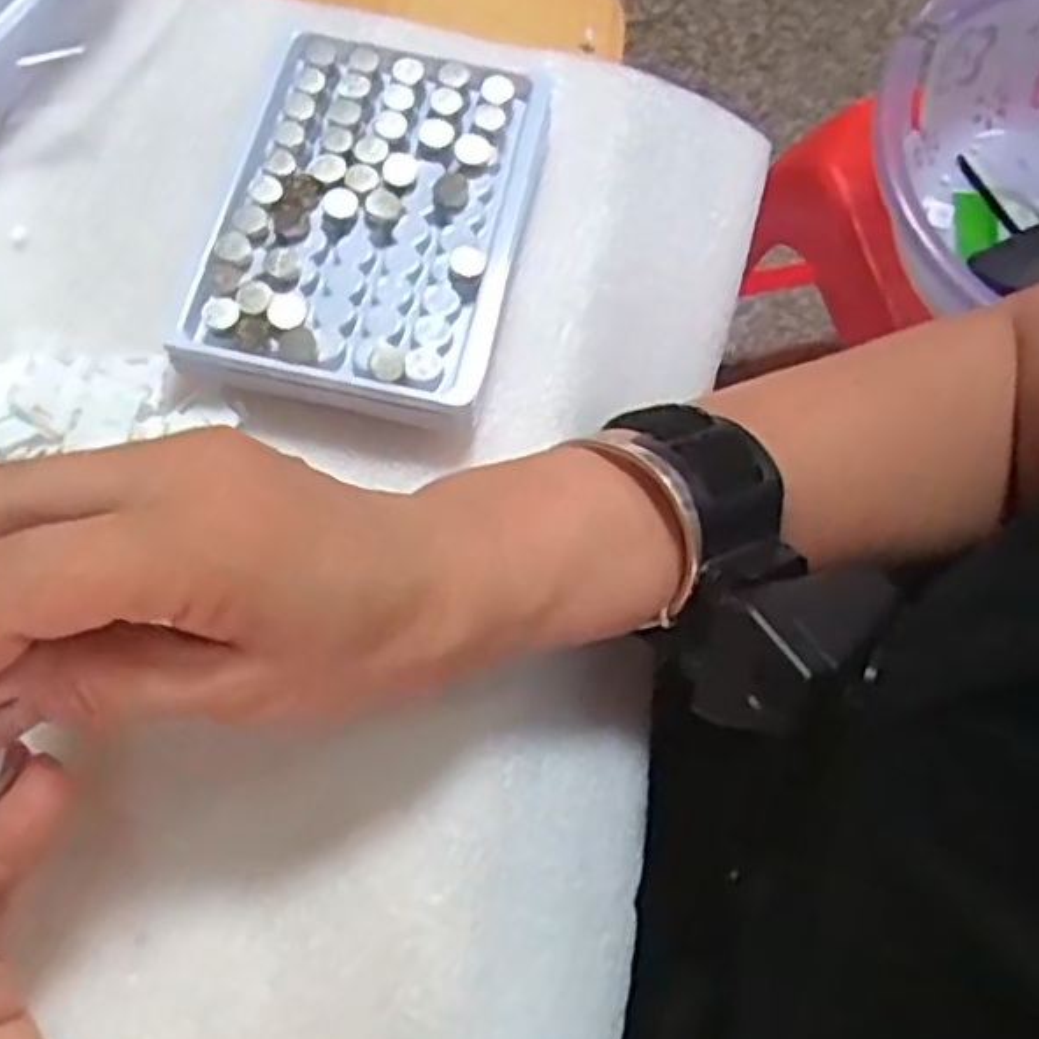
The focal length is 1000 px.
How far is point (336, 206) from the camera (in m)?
0.317
